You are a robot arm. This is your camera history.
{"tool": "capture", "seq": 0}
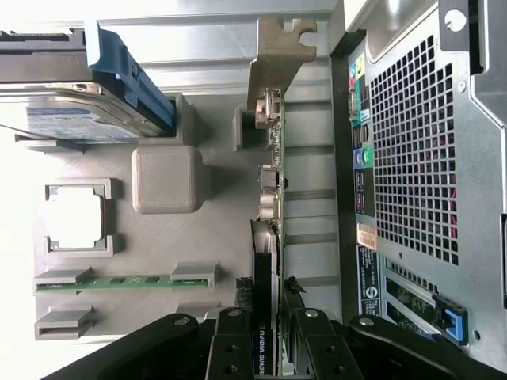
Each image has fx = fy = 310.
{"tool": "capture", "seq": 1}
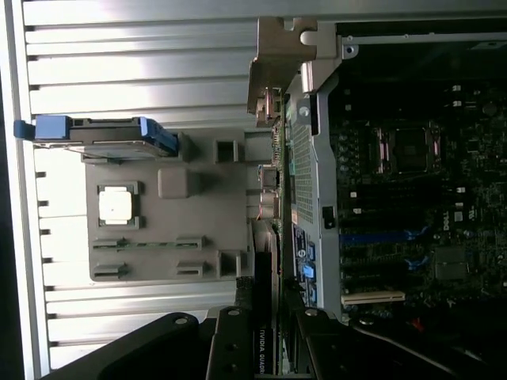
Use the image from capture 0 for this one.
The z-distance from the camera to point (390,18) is 19 centimeters.
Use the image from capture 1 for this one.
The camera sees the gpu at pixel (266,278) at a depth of 14 centimeters.
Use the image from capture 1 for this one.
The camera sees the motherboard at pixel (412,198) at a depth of 42 centimeters.
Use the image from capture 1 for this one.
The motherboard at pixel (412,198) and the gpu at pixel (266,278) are 36 centimeters apart.
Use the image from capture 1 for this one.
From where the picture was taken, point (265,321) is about 14 centimeters away.
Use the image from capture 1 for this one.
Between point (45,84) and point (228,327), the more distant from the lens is point (45,84).
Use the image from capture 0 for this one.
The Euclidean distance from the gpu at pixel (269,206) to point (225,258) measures 14 centimeters.
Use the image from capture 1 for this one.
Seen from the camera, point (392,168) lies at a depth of 42 centimeters.
